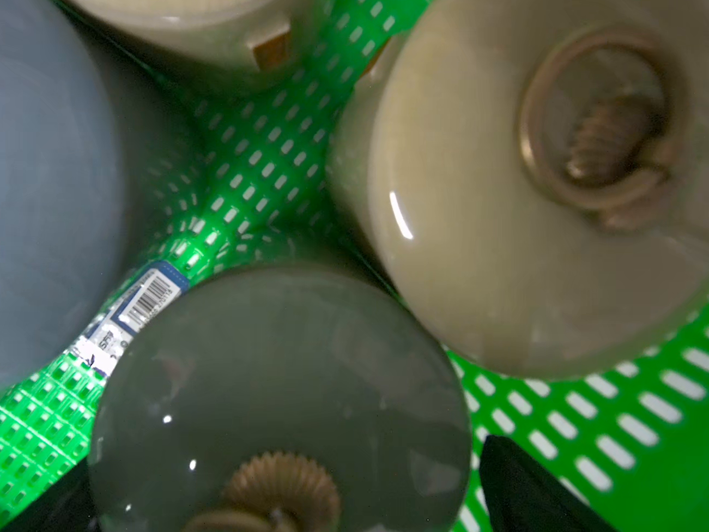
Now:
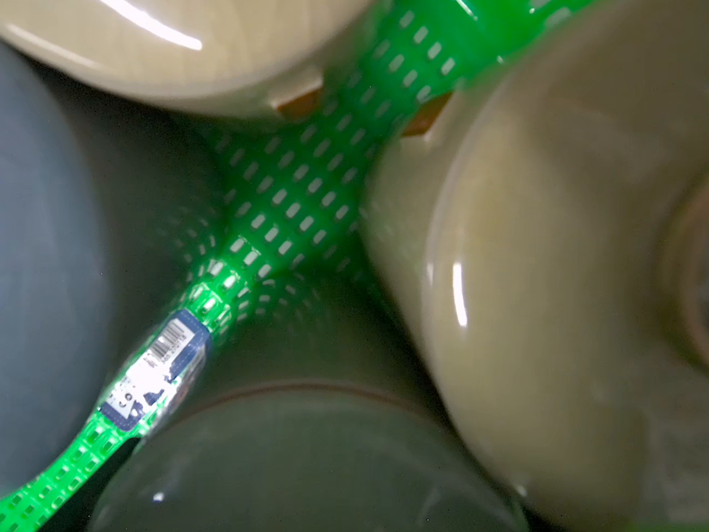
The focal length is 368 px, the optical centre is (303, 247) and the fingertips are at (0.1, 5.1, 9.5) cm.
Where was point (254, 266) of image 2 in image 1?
[234, 222]
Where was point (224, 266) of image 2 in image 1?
[205, 224]
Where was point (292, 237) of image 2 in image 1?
[268, 195]
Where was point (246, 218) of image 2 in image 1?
[225, 179]
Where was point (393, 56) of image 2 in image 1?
[352, 28]
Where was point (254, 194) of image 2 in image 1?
[232, 156]
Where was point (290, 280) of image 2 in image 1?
[267, 233]
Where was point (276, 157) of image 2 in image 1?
[251, 121]
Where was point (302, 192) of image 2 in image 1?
[275, 152]
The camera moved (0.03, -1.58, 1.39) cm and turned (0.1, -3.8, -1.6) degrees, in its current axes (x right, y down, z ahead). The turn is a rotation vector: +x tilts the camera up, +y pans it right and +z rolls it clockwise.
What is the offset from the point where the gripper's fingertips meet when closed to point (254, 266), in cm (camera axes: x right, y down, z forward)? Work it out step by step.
Match in image 1: (234, 222)
Lens distortion: small, but non-square pixels can throw off triangulation
Depth by eye ≈ 13.3 cm
Right of the camera = (x − centre x) × depth ÷ focal length = (254 − 303) × 13.3 ÷ 368 = -1.8 cm
Down from the camera = (y − centre y) × depth ÷ focal length = (266 − 247) × 13.3 ÷ 368 = 0.7 cm
Offset = (right, down, depth) − fingertips = (-1.8, 0.7, 13.3) − (0.1, 5.1, 9.5) = (-1.9, -4.4, 3.8) cm
Between the fingers? no
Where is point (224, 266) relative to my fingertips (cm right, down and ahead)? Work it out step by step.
Match in image 1: (205, 224)
Lens distortion: small
With the camera's turn undone = (205, 224) rotated by (-0.1, 3.8, 1.6) degrees = (231, 223)
Disparity in y = 223 − 266 = -43 px
Pixels from centre = 223 − 247 = -24 px
Depth = (focal length × move down − pixels from centre × move ahead) ÷ disparity = (368 × (-1.58) − (-24) × 1.39) ÷ (-43) = (-581.44 − (-33.36)) ÷ (-43) = -548.08 ÷ (-43) = 12.7 cm
Right of the camera = (x − centre x) × depth ÷ focal length = (224 − 303) × 12.7 ÷ 368 = -2.7 cm
Down from the camera = (y − centre y) × depth ÷ focal length = (266 − 247) × 12.7 ÷ 368 = 0.7 cm
Offset = (right, down, depth) − fingertips = (-2.7, 0.7, 12.7) − (0.1, 5.1, 9.5) = (-2.8, -4.4, 3.2) cm
Between the fingers? no
